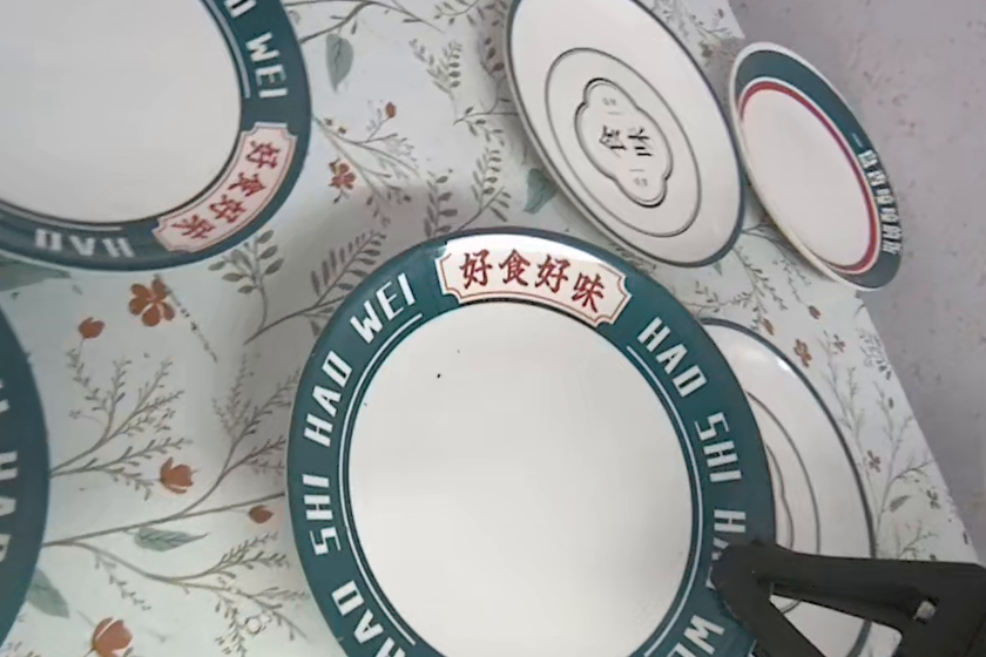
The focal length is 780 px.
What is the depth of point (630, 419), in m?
0.304
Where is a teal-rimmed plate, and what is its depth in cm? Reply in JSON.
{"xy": [527, 455], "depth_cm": 29.4}
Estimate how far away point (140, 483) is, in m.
0.260
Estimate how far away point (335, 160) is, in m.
0.345
